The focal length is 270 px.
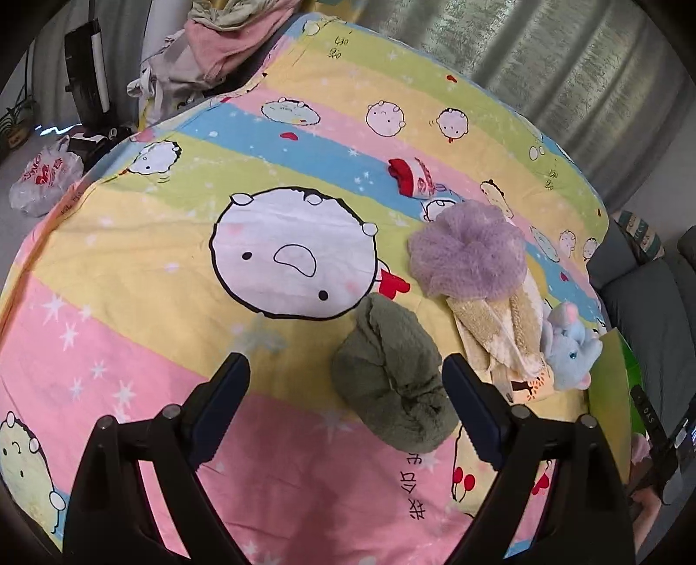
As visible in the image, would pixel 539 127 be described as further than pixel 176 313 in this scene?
Yes

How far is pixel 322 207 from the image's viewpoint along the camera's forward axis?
0.260m

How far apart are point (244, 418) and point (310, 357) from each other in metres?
0.060

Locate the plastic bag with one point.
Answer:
[44, 181]

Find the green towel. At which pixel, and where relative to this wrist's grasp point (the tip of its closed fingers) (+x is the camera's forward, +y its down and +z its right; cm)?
[392, 378], offset (2.4, 2.2, 2.7)

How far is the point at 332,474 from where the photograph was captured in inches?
5.14

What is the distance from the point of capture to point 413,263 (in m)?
0.239

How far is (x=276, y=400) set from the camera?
0.484ft

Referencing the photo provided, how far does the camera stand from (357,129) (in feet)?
1.357

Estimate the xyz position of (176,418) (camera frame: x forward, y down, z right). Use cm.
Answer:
(6.4, 4.2, -5.4)

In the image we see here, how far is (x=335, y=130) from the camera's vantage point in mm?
382

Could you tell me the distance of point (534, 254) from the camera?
1.348ft

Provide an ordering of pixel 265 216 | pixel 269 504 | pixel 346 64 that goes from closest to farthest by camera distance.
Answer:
pixel 269 504
pixel 265 216
pixel 346 64

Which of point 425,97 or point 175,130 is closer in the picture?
point 175,130

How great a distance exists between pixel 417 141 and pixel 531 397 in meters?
0.468

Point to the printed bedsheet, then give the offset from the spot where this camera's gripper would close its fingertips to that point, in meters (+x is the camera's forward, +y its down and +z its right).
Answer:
(131, 244), offset (0.023, -0.067, -0.168)

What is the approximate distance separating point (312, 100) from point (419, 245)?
0.376 m

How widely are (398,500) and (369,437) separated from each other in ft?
0.159

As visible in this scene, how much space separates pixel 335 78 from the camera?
0.395 m

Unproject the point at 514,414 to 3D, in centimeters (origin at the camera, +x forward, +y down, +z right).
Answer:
(6.5, 4.1, 5.2)
